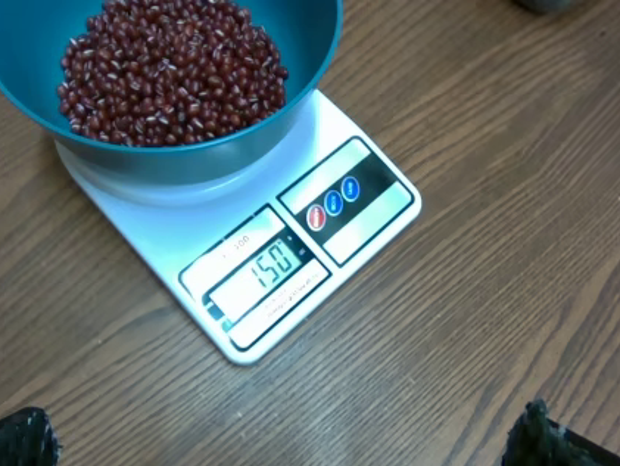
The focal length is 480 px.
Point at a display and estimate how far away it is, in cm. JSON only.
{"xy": [262, 273], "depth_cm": 26.7}
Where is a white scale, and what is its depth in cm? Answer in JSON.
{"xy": [255, 238], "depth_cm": 27.1}
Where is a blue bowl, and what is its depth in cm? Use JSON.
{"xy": [24, 28], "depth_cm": 24.0}
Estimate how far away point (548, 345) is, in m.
0.28
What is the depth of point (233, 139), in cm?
19.7
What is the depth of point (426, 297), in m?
0.29
